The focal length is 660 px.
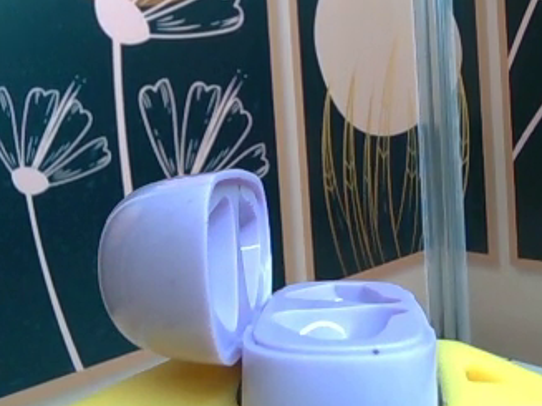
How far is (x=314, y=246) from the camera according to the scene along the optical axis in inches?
29.65

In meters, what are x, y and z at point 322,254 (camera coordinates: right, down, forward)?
(0.060, 0.058, 0.762)

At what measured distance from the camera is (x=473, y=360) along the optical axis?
0.083 metres

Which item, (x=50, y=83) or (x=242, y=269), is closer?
(x=242, y=269)

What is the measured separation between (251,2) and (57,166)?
0.860ft

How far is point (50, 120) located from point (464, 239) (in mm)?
567

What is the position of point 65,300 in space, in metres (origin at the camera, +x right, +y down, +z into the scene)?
(-0.168, 0.079, 0.569)

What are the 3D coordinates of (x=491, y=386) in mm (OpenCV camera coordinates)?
(26, 21, 77)

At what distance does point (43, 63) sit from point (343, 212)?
384mm

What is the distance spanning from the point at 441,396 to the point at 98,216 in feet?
1.742

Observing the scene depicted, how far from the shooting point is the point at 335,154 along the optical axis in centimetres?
76.7

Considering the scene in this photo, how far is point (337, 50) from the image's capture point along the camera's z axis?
2.489 feet

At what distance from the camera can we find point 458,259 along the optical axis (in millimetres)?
880

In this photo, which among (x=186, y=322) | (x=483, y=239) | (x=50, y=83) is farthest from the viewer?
(x=483, y=239)

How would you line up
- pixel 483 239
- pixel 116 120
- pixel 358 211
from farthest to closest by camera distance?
pixel 483 239 → pixel 358 211 → pixel 116 120

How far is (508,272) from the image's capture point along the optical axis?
0.840 m

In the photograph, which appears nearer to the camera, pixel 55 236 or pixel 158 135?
pixel 55 236

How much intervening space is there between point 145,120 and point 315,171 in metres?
0.222

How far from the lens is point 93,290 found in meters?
0.583

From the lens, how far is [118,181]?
0.591 metres

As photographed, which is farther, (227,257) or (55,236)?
(55,236)

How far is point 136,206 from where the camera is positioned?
80 millimetres

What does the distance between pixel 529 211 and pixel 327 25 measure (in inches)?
13.55
